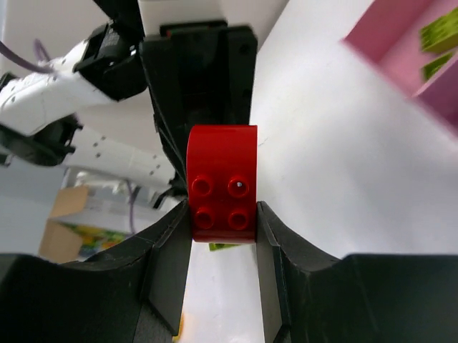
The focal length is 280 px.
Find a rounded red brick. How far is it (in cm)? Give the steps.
Position in the image: (221, 179)
Endpoints: (220, 242), (222, 125)
Size in the image = √((222 - 220)² + (242 - 125)²) = 117 px
True size ≈ 5.6 cm
Depth = focal length · true size / size in the image = 280 · 5.6 / 117 = 13.4 cm
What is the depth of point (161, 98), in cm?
19.6
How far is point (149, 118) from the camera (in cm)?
83.3
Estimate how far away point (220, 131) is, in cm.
13.0
